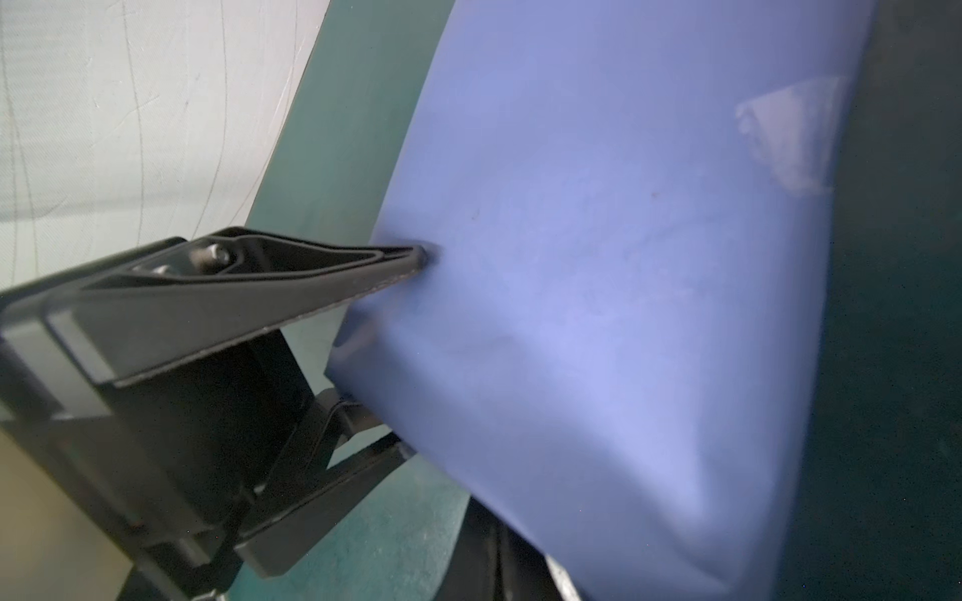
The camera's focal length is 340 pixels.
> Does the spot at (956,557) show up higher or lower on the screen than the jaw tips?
lower
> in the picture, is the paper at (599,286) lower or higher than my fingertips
higher
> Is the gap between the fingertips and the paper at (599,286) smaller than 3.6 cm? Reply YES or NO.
NO
